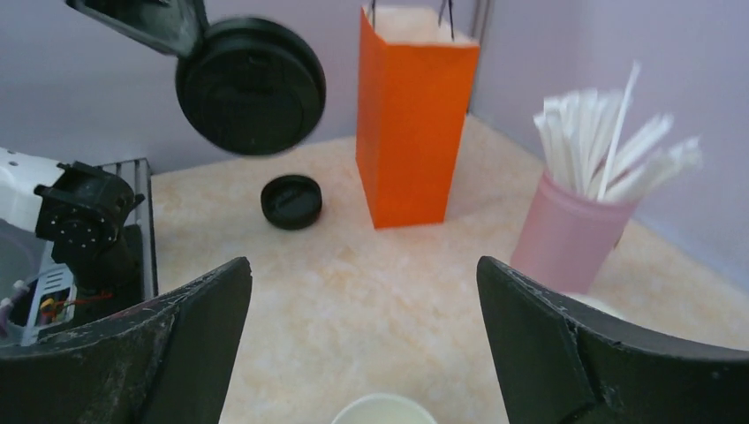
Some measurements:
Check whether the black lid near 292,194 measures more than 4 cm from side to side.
yep
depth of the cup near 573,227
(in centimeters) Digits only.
42
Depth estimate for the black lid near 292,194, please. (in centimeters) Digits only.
59
